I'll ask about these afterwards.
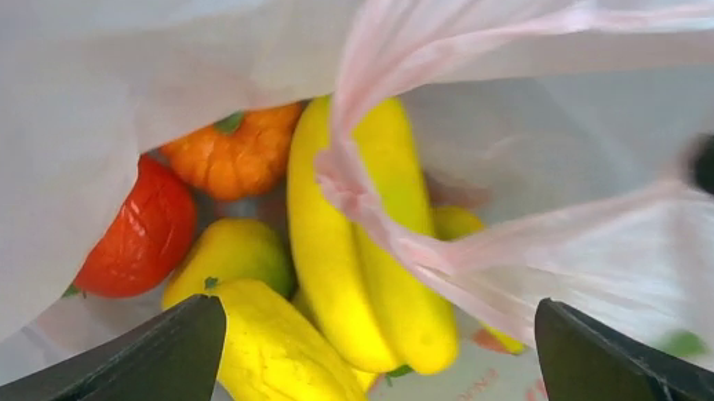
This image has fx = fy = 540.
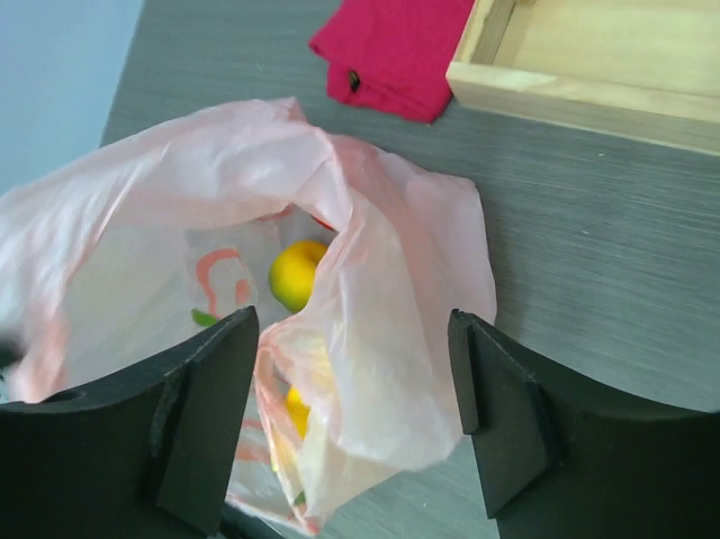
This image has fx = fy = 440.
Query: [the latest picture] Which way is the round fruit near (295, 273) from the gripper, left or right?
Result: Left
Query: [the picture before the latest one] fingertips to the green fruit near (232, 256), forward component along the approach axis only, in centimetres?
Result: 9.0 centimetres
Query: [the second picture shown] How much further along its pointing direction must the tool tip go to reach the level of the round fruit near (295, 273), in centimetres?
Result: 16.8 centimetres
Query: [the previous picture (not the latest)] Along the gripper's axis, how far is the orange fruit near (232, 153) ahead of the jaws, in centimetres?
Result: 13.4 centimetres
